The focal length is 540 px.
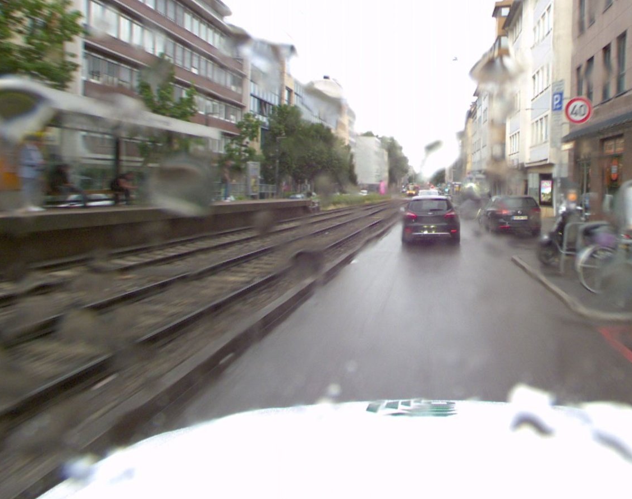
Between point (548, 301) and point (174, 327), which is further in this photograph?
point (548, 301)

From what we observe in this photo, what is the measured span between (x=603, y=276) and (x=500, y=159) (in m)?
38.3

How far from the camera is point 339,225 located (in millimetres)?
25241

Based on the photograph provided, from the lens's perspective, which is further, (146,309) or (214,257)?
(214,257)

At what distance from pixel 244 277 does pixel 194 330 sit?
3880mm

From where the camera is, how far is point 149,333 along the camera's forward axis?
6948 millimetres

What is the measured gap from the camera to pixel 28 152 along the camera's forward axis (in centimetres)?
1356

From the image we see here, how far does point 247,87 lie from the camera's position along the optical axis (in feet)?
191

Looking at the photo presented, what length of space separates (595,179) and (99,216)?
1642 cm

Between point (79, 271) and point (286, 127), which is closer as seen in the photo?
point (79, 271)

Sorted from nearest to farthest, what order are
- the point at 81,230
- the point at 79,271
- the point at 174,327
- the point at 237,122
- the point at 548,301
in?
the point at 174,327 < the point at 548,301 < the point at 79,271 < the point at 81,230 < the point at 237,122

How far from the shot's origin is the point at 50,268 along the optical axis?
38.3 ft

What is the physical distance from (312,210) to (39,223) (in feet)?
89.4

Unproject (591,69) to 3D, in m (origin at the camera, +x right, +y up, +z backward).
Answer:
(11.15, 7.16, -19.89)

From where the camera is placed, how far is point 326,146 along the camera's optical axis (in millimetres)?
77603

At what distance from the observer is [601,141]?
18.3 metres

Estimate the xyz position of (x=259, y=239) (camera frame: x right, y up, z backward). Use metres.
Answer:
(-1.67, 0.38, -18.34)

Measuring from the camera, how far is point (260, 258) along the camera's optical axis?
13.6 meters

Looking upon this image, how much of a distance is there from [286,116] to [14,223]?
51.9m

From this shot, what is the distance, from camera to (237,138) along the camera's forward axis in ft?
162

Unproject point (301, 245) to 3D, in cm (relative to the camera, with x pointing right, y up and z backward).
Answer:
(-28, 16, -1673)

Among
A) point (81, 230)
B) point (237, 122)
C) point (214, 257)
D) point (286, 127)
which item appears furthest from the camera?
point (286, 127)

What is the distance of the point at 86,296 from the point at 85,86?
94.1 ft
